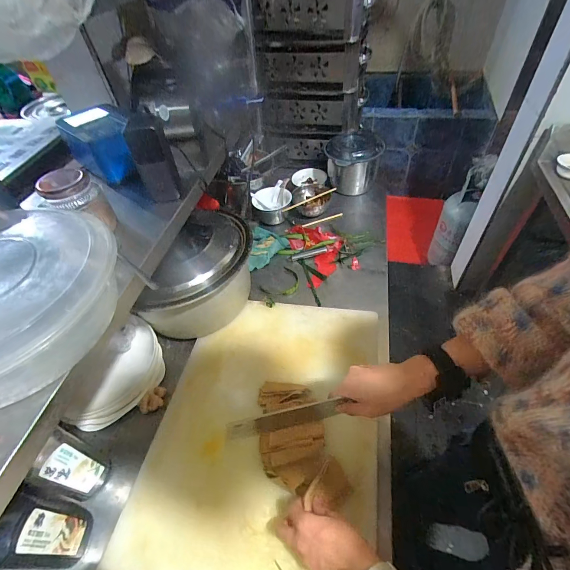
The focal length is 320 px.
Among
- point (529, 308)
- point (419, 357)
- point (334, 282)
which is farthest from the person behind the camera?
point (334, 282)

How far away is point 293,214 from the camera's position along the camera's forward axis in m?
0.966

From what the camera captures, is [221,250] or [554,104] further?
[554,104]

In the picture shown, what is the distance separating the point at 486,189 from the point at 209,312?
136.8cm

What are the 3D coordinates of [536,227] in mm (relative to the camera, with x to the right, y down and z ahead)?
(955, -217, 1224)

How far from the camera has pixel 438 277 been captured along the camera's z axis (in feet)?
5.612

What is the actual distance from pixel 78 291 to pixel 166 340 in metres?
0.432

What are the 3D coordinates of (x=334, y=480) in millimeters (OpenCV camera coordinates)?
(78, 311, 512)

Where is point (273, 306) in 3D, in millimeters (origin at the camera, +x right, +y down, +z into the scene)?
(-26, 51, 762)

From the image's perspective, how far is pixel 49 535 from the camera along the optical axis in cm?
42.8

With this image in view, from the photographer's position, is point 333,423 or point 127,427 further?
point 127,427

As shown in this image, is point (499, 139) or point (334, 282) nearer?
point (334, 282)

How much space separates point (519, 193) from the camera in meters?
1.189

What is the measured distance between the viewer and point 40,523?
16.21 inches

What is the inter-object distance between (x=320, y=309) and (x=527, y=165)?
38.77 inches

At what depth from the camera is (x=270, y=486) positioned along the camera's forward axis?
530mm

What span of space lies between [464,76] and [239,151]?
2.097 m

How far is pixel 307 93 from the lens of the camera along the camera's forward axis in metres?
1.023

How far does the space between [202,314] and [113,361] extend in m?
0.200

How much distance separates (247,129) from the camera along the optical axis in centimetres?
100.6

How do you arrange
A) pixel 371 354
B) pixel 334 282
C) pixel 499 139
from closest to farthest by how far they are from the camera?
pixel 371 354, pixel 334 282, pixel 499 139

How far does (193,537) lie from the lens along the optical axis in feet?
1.587

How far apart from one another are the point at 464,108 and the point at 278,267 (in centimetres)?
210.1
